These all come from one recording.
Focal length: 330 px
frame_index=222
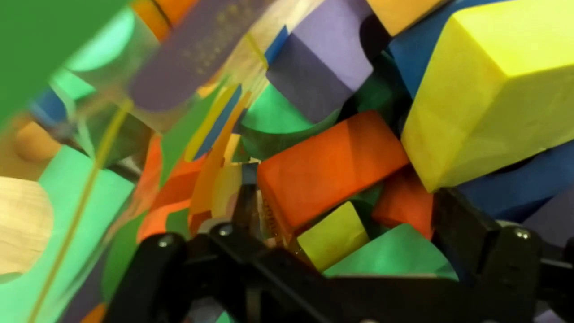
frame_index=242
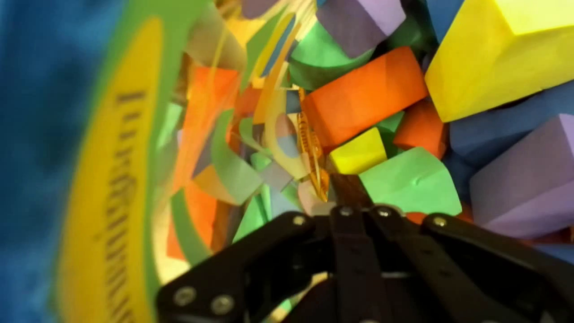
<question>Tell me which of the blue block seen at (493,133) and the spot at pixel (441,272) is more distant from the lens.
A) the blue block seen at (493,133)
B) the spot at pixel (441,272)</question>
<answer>A</answer>
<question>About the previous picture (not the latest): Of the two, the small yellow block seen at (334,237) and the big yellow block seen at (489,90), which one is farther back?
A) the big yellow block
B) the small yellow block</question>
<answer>B</answer>
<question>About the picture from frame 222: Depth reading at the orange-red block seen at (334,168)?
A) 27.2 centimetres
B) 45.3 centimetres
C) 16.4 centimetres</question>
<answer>C</answer>
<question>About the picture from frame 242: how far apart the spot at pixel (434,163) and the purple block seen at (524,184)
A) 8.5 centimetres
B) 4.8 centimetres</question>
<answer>B</answer>
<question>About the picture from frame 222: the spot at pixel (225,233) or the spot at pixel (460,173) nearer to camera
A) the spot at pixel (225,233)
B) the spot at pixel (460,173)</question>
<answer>A</answer>
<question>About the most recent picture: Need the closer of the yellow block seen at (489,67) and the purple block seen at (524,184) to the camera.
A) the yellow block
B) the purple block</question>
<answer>A</answer>
